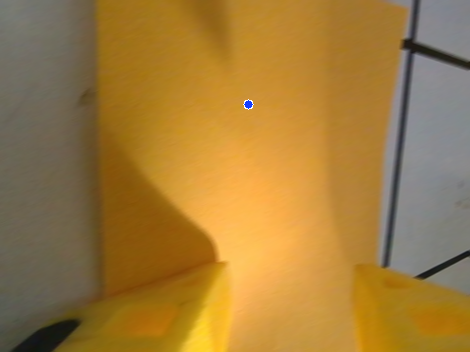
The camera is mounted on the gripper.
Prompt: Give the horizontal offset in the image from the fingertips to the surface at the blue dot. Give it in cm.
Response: left: 1 cm

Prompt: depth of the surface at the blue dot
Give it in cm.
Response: ~9 cm

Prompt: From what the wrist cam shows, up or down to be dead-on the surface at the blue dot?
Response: up

